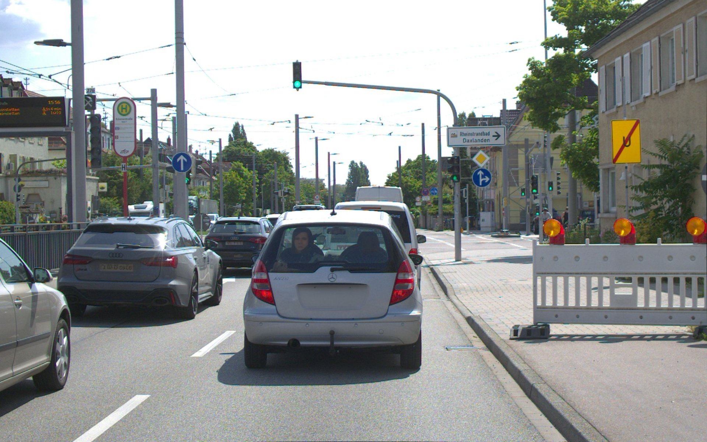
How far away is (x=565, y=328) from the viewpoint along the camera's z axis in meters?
15.7

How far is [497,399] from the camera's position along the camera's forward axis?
10.6m

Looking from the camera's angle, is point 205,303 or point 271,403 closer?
point 271,403

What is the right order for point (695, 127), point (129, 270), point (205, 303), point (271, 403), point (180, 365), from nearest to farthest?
point (271, 403) → point (180, 365) → point (129, 270) → point (205, 303) → point (695, 127)

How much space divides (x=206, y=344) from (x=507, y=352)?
3673mm

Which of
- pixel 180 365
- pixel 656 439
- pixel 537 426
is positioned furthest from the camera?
pixel 180 365

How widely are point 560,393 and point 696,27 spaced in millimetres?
19552

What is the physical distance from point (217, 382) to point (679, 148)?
18.4 m

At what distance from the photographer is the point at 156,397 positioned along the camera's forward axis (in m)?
10.6

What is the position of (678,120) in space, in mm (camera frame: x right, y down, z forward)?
(7693, -2243, 29641)

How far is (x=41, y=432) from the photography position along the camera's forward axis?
29.0 feet

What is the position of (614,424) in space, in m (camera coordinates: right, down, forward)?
(1.81, 1.41, 8.65)

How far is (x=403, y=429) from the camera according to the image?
910cm

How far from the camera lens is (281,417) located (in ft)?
31.4

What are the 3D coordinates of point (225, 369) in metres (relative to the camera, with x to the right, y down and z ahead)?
(-1.24, 1.51, 12.54)

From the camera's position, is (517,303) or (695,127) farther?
(695,127)

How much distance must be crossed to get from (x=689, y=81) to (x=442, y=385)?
18.9 metres

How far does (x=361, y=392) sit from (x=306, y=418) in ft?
5.08

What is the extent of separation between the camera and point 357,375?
475 inches

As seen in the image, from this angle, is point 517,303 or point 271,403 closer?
point 271,403

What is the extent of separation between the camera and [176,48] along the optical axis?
36826mm

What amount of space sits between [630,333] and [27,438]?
27.2 ft

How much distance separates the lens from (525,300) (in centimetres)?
2203
